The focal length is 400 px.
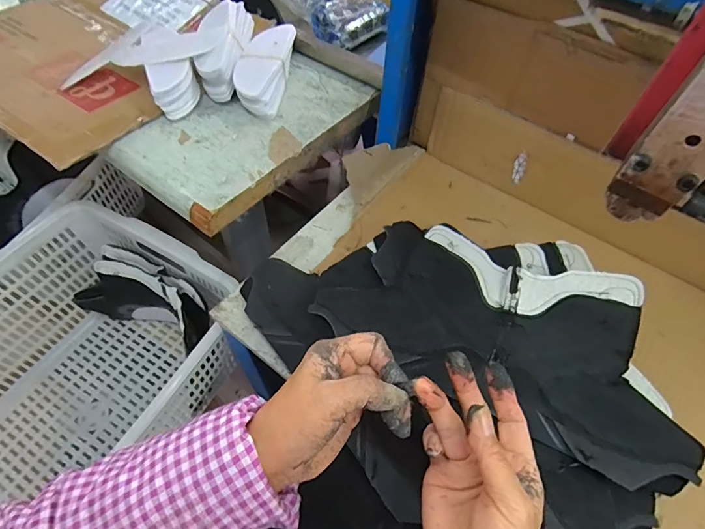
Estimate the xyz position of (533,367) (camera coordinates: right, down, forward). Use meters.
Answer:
(0.189, 0.108, 0.419)

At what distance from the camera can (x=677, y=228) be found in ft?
1.81

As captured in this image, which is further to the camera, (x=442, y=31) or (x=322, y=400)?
(x=442, y=31)

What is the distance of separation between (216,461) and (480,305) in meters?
0.32

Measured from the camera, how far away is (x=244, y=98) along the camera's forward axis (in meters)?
0.68

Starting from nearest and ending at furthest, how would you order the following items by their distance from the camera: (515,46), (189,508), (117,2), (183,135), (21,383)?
(189,508) < (515,46) < (183,135) < (21,383) < (117,2)

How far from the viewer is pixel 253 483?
0.25m

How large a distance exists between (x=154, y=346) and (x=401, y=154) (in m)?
0.63

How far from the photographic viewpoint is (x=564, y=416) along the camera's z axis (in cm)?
39.6

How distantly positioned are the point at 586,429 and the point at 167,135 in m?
0.69

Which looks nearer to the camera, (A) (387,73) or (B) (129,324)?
(A) (387,73)

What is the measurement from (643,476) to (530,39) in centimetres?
49.3

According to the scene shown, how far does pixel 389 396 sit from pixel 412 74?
0.51 meters

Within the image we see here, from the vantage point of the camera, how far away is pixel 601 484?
0.38 meters

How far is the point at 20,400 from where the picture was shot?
0.76 m

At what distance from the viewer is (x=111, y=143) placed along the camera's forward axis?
632 mm

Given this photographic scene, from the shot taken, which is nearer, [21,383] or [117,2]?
[21,383]

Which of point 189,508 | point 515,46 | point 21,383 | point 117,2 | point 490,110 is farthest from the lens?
point 117,2

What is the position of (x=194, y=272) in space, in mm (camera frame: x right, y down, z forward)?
(-275, 14, 700)

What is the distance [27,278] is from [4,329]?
10.4cm

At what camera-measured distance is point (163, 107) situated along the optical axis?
0.65m

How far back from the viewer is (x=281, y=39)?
74.7 cm

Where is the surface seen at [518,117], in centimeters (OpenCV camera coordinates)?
(23.5, -20.9, 57.1)
